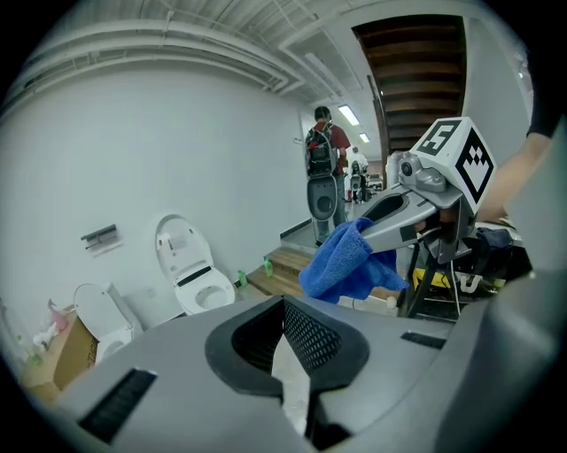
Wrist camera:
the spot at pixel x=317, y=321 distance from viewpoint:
2.6 inches
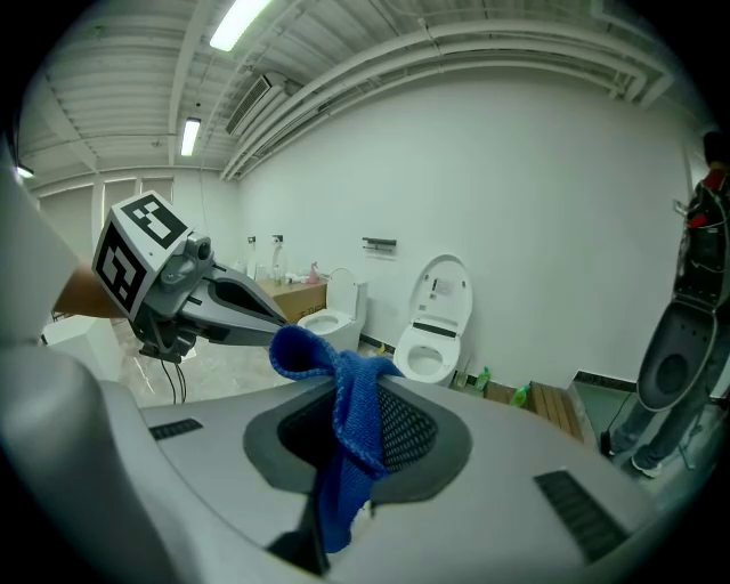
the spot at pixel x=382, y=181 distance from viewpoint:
54.8 inches
